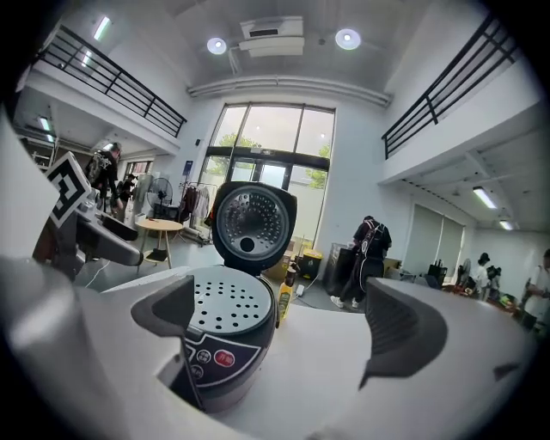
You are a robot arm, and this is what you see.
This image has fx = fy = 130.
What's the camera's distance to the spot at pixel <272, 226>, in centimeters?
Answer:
Around 38.6 centimeters.
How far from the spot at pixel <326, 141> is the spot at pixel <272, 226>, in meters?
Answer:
Around 3.460 meters.
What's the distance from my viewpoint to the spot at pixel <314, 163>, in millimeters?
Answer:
Around 2968 millimeters.
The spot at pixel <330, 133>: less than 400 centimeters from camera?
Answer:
Yes.
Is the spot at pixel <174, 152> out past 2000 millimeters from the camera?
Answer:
Yes.
